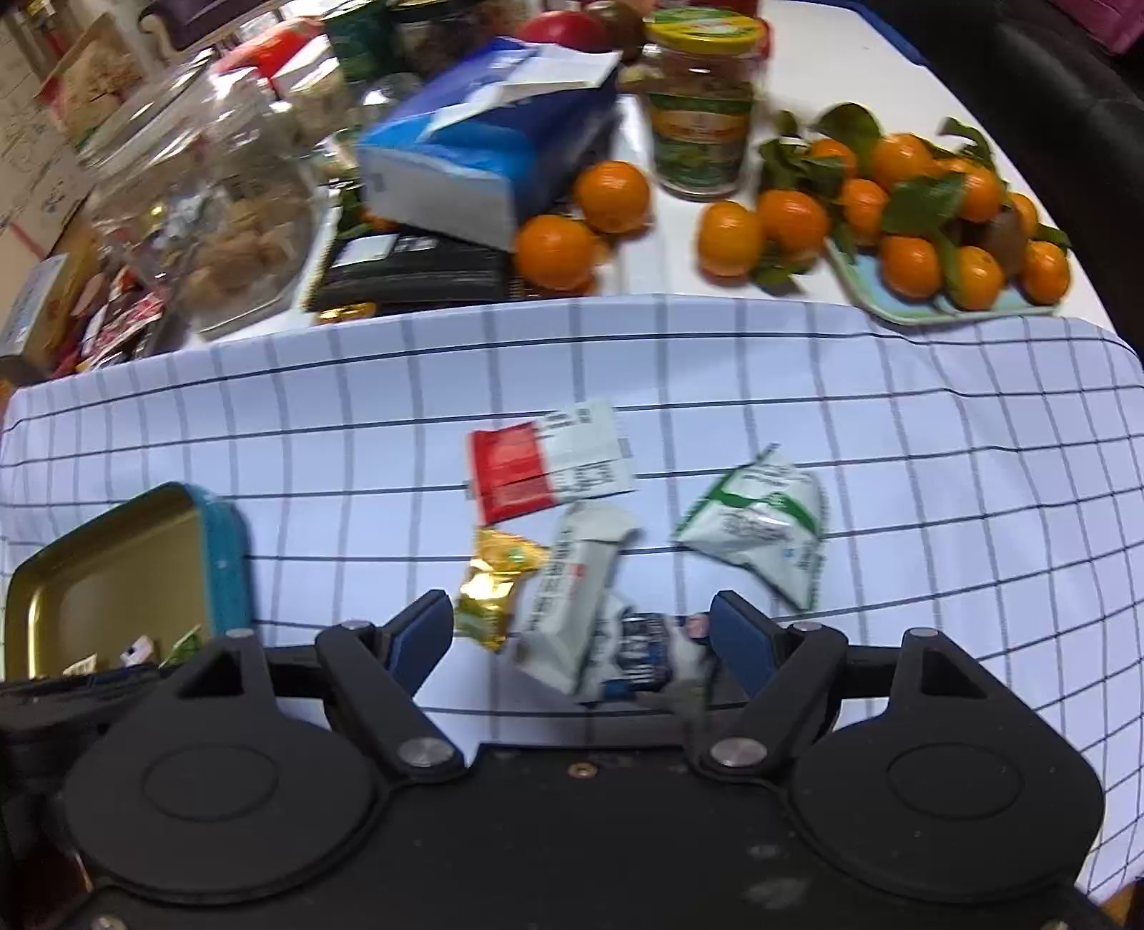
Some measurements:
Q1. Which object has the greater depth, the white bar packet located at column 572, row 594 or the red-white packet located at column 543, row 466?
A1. The red-white packet.

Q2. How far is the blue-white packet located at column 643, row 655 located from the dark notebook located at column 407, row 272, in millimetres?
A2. 236mm.

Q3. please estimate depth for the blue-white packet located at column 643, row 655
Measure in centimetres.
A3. 19.2cm.

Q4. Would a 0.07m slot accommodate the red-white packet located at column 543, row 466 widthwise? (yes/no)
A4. Yes.

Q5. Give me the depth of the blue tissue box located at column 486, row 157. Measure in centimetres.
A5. 22.7cm.

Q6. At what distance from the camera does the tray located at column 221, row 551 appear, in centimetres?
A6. 22.5cm.

